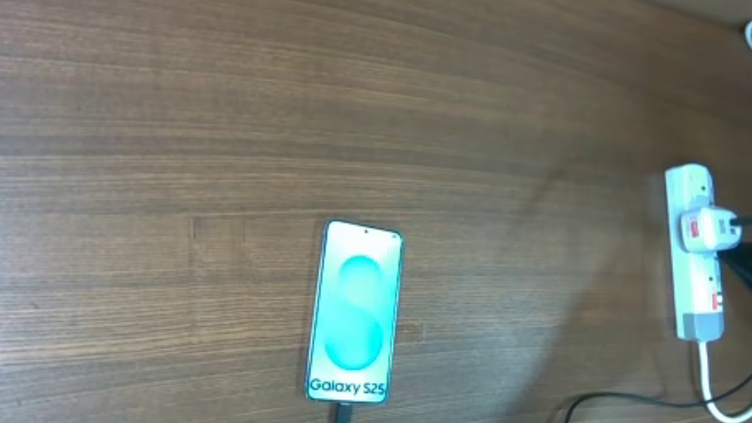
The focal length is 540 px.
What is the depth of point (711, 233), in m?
0.578
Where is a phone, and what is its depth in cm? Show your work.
Location: (357, 293)
Edge pixels: (345, 403), (364, 225)
Apparent size = √((364 - 345)² + (403 - 225)²) = 179 px
True size ≈ 14.6 cm
Distance from the camera = focal length × true size / apparent size = 540 × 14.6 / 179 = 44.0 cm
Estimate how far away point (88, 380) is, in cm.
35.7
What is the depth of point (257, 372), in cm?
40.6
